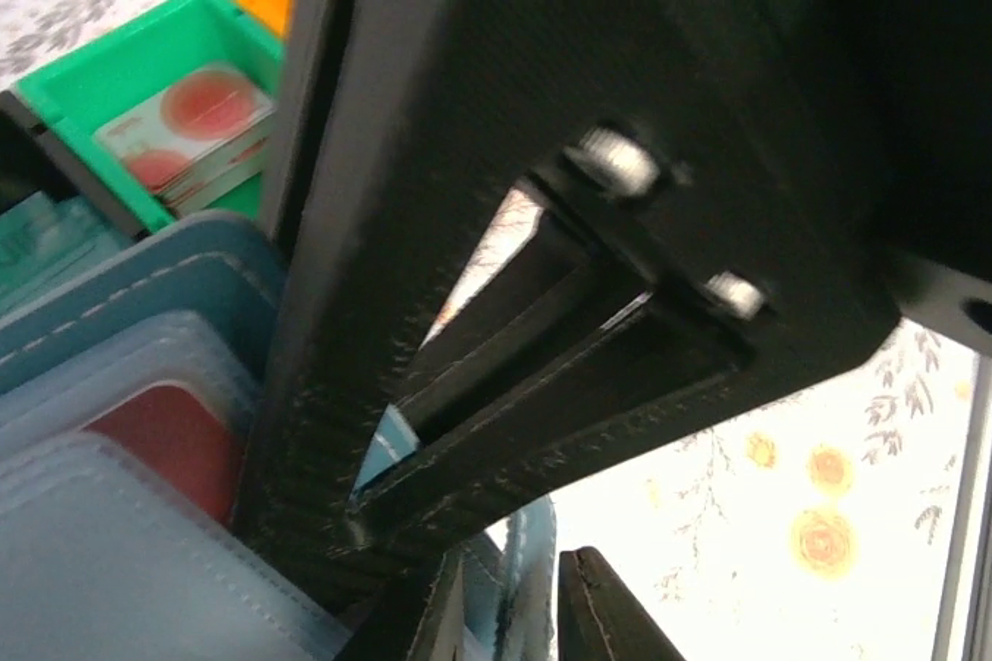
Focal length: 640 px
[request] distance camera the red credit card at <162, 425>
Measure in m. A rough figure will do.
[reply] approximately 0.06 m
